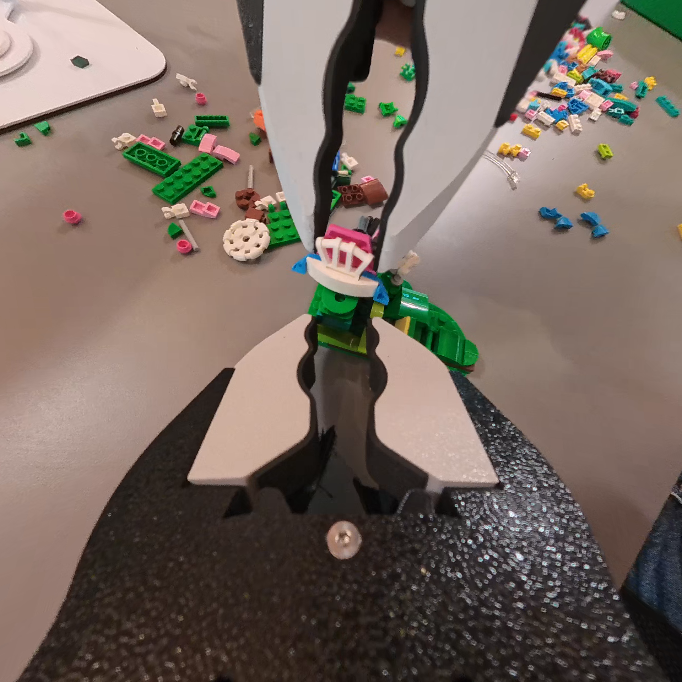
Query: Depth reading at the green model located at (337, 303) (mm)? Format: JSON
Result: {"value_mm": 122}
Query: Give the 3D distance separating the spot at (672, 524) and the green model located at (337, 303). I need it in mm. Format: JSON
Result: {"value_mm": 325}
Query: How much deeper does the spot at (452, 239) sit in the image than the spot at (299, 373) (mm)? Format: JSON
Result: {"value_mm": 113}
Query: Ranking the spot at (267, 205) and the spot at (456, 385) by distance from the camera, which comes out farther? Format: JSON
Result: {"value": "spot at (267, 205)"}
Query: Determine whether the spot at (134, 413) is positioned at a distance of less than 200 mm from the camera. Format: JSON
Result: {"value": true}
